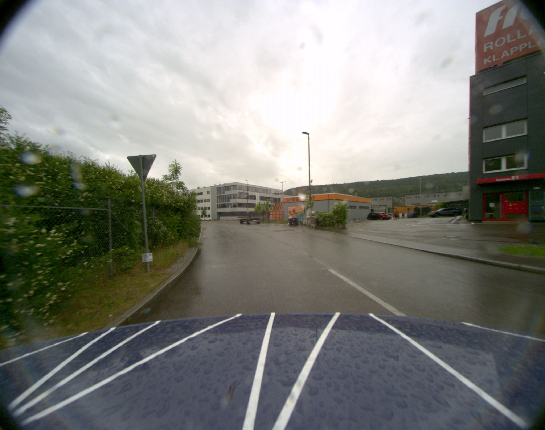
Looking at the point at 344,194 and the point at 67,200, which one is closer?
the point at 67,200

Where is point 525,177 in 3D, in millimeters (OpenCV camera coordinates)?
(17755, -2825, 13472)

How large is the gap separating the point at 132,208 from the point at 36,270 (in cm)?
371

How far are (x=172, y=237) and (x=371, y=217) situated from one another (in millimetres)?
37986

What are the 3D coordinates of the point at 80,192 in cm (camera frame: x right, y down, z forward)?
(-433, -54, 428)

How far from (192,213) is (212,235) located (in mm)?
6979

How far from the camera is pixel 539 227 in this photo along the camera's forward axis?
1258 centimetres

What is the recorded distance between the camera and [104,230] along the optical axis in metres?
4.74

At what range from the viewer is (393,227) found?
1758cm

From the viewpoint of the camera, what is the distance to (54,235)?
379cm

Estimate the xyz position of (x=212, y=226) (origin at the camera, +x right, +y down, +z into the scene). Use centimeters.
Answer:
(-1010, 160, 3168)

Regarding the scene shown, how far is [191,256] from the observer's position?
8.19m

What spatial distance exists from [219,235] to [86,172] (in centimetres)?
1320

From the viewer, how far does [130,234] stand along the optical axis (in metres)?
5.68

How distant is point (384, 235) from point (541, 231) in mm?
8231

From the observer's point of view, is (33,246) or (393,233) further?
(393,233)

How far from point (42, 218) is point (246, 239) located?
11101mm

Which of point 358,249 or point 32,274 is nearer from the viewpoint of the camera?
point 32,274

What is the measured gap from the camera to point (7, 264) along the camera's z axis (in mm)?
2244

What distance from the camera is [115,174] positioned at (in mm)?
6418

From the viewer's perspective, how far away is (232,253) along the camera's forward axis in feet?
29.2

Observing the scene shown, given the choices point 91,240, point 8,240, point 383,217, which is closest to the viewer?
point 8,240

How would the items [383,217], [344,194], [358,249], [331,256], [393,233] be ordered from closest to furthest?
[331,256]
[358,249]
[393,233]
[344,194]
[383,217]
